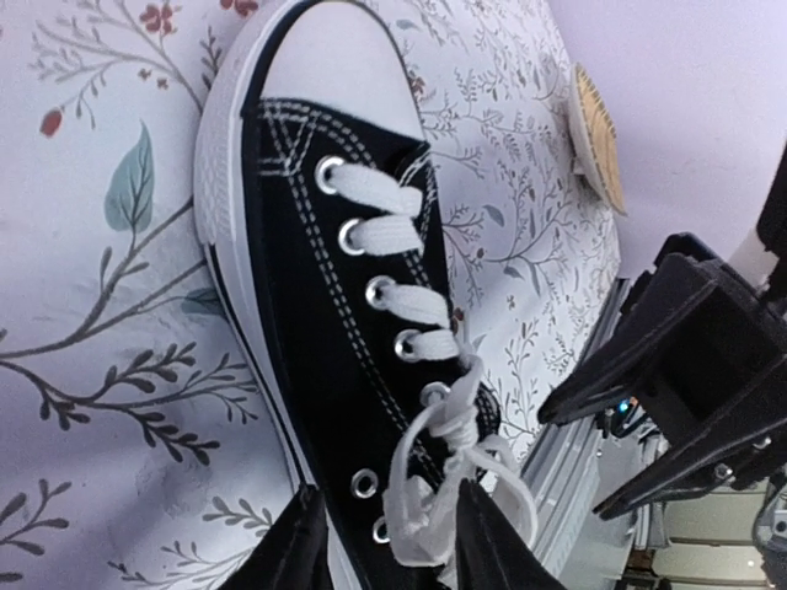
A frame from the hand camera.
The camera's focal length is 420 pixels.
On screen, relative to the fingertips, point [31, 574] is lower.
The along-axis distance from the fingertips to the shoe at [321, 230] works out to 4 centimetres.
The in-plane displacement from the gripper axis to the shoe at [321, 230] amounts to 2 centimetres to the left and 6 centimetres up.
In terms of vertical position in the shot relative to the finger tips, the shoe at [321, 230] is further up.
